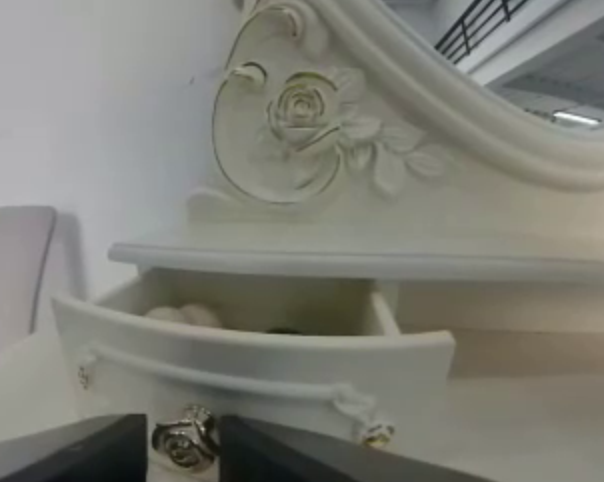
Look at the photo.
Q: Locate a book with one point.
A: I can't answer that: there isn't a book in the photo.
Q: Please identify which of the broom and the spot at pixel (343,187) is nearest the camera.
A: This photo doesn't show any broom.
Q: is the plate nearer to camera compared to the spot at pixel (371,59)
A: I can't find the plate in this picture.
